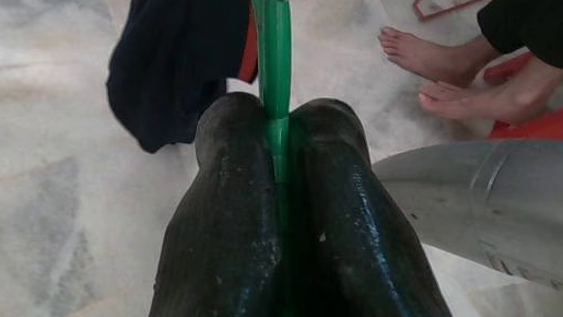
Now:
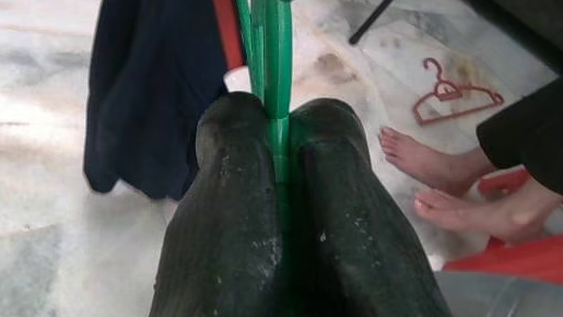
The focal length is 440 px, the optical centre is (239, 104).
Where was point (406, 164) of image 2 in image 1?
[408, 62]
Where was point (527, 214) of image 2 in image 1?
[530, 94]
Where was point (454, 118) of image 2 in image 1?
[456, 10]
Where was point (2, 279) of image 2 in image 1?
[30, 210]
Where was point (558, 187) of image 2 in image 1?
[560, 63]
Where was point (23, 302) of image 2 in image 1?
[52, 228]
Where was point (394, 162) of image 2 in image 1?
[396, 61]
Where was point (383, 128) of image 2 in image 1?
[383, 28]
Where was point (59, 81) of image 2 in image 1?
[50, 19]
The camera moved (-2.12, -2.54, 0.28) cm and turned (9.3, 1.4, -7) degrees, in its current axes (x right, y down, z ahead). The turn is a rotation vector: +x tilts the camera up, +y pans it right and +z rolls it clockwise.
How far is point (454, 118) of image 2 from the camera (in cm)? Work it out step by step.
In image 1: (456, 10)
Lens distortion: small
With the camera's turn undone = (456, 10) rotated by (-9.3, -1.4, 7) degrees = (445, 109)
Shift in x = 445 - 454 = -9 px, too small to triangulate
Depth ≈ 116.1 cm
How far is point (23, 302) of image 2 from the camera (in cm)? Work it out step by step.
In image 1: (52, 228)
Lens distortion: small
With the camera's turn undone = (52, 228) rotated by (-9.3, -1.4, 7) degrees = (9, 284)
Shift in y = 284 - 302 = -18 px
Pixels from centre = 284 - 104 = 180 px
Depth = (focal length * move down - pixels from centre * move ahead) / shift = (440 * (-2.54) - 180 * 0.28) / (-18) = (-1117.6 - 50.4) / (-18) = -1168 / (-18) = 64.9 cm
